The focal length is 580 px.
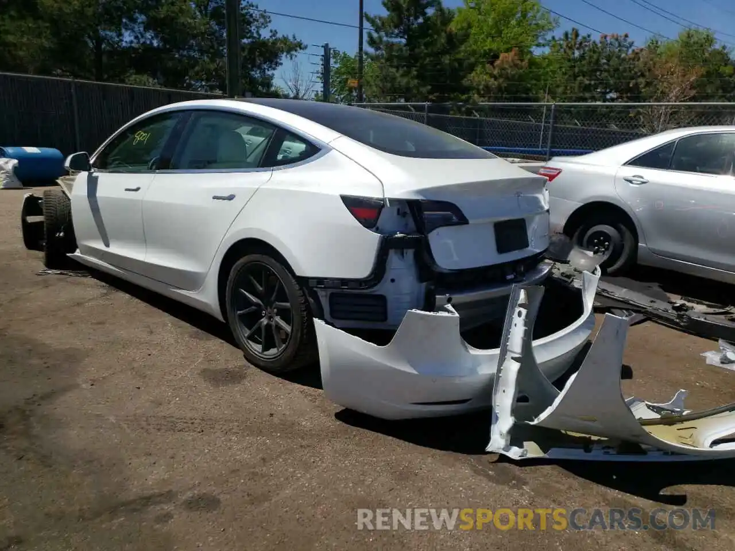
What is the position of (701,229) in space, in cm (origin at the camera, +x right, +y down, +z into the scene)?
(280, -38, 489)

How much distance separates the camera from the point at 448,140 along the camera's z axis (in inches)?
147

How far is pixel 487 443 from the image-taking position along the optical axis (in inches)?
110

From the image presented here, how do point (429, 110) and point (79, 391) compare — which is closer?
point (79, 391)

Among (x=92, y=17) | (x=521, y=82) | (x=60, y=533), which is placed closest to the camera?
(x=60, y=533)

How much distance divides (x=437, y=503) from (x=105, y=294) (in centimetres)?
359

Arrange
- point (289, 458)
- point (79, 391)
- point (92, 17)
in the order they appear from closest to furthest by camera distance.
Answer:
1. point (289, 458)
2. point (79, 391)
3. point (92, 17)

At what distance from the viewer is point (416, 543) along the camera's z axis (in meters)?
2.14

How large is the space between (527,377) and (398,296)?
2.26ft

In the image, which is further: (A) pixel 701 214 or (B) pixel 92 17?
(B) pixel 92 17

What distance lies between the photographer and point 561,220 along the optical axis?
19.2 ft

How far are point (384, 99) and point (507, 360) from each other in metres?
33.8

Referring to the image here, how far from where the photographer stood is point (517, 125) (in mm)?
12109

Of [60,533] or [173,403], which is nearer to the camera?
[60,533]

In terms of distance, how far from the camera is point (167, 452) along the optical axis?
104 inches

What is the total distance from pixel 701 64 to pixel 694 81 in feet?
45.5

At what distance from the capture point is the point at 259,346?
3.42 meters

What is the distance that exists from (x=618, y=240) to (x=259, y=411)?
13.0ft

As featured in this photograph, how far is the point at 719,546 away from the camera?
7.16 feet

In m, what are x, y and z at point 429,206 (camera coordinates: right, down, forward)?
(0.29, -0.32, 2.74)

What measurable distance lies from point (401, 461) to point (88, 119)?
48.9 ft

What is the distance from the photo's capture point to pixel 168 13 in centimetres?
2914

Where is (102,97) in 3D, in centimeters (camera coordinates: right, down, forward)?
(-677, -456, 1492)
